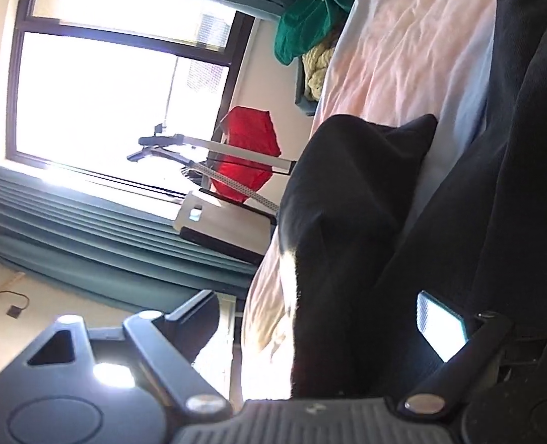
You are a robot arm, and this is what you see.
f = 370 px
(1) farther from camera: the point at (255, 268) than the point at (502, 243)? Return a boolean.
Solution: True
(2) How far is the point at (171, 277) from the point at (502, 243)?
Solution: They're about 2.23 m apart.
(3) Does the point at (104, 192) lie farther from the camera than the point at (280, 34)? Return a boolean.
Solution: True
